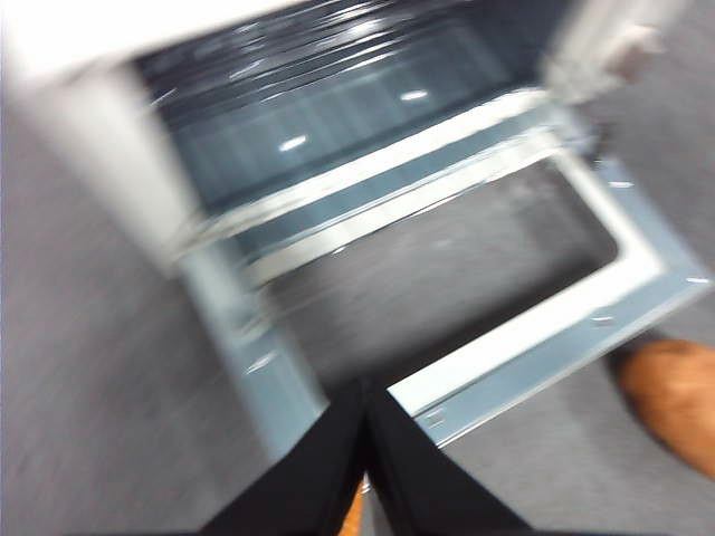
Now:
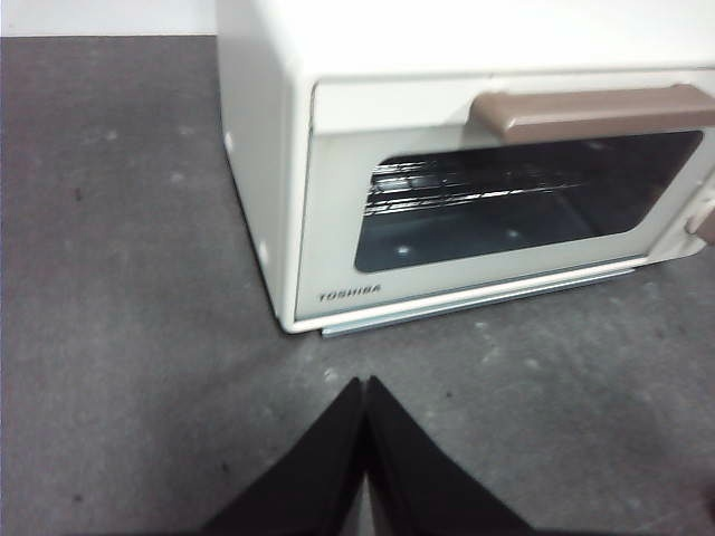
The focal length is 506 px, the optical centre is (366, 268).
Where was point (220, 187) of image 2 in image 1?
hidden
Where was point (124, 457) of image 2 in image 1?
[51, 424]
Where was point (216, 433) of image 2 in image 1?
[133, 384]
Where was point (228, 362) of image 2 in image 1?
[130, 309]
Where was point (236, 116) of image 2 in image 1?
hidden
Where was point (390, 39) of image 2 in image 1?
out of view
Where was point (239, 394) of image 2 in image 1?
[148, 341]
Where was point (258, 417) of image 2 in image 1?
[172, 359]
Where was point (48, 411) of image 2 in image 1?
out of view
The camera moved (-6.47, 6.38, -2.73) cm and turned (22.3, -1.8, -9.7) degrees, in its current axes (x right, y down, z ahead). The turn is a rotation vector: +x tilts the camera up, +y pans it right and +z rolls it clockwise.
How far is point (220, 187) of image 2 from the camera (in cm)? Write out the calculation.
In image 1: hidden, so can't triangulate
Depth by eye ≈ 44.4 cm
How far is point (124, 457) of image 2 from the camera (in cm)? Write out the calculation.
In image 1: (51, 424)
Lens distortion: small
Without the rotation = (51, 424) rotated by (-22.3, 1.8, 9.7) degrees = (-32, 604)
Disparity in x = -32 - 124 = -156 px
Pixels from centre = -32 - 366 = -398 px
Depth = (focal length · move right - pixels from centre · move ahead) / disparity = (506 · (-6.47) - (-398) · (-2.73)) / (-156) = (-3273.82 - 1086.54) / (-156) = -4360.36 / (-156) = 28.0 cm
